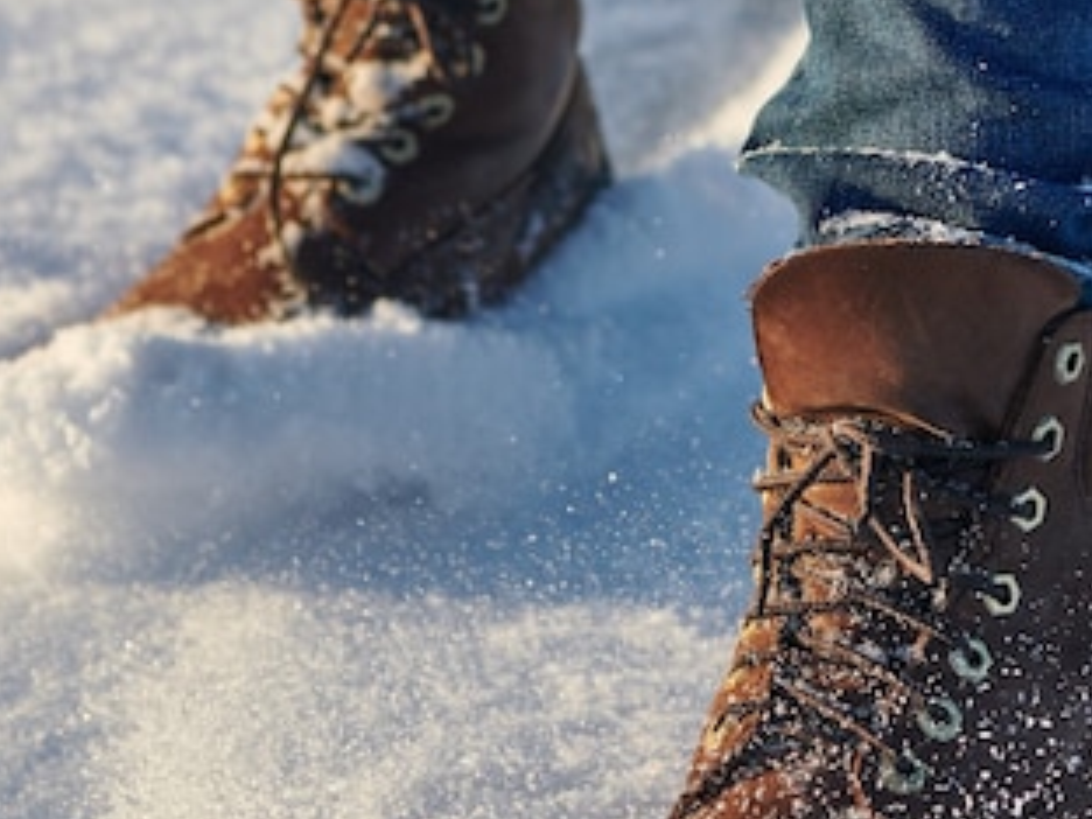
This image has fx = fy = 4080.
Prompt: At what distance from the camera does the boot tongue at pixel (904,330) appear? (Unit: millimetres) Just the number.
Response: 1031

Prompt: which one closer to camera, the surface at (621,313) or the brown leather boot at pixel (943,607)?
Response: brown leather boot at pixel (943,607)

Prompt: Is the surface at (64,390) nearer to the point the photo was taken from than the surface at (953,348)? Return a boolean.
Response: False

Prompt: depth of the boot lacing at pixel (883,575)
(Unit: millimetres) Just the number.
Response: 1032

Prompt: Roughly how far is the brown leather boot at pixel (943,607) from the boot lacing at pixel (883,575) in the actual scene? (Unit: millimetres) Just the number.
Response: 17

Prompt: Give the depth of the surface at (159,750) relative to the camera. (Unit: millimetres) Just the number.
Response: 1105

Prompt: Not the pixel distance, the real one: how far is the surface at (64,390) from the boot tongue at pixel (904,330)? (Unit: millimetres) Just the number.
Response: 312

